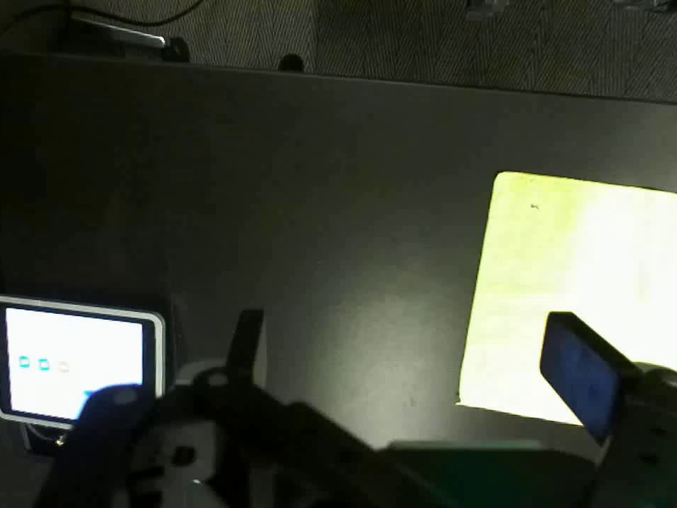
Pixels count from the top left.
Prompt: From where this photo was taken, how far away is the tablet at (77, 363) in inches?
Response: 29.2

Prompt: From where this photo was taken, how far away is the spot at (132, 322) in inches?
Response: 27.7

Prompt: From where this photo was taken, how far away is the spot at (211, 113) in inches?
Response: 23.5

